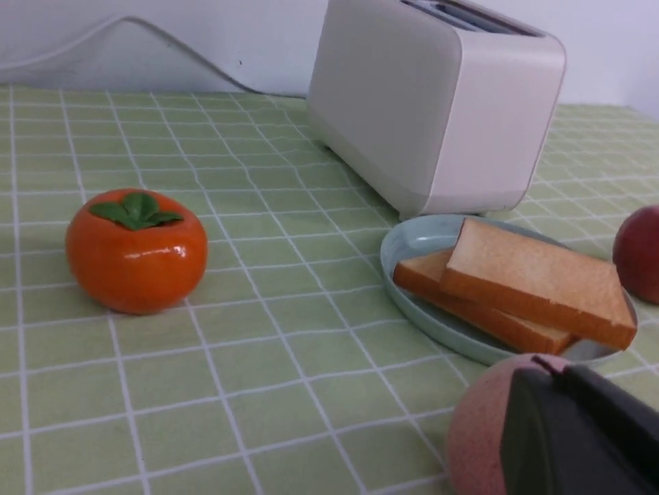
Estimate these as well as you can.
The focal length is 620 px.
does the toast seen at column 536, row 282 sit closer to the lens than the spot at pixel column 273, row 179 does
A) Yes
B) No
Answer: A)
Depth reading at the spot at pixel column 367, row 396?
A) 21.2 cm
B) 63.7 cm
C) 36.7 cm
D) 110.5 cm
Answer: C)
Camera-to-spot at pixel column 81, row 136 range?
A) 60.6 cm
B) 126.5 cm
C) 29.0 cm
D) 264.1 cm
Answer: A)
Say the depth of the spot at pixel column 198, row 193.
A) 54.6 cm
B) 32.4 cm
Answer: A)
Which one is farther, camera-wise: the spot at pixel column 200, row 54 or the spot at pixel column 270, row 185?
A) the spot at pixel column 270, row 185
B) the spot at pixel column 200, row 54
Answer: B)
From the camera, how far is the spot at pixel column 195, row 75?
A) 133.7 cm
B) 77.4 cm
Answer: B)
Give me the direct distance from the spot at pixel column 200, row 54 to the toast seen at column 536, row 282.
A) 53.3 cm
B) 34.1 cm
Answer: A)
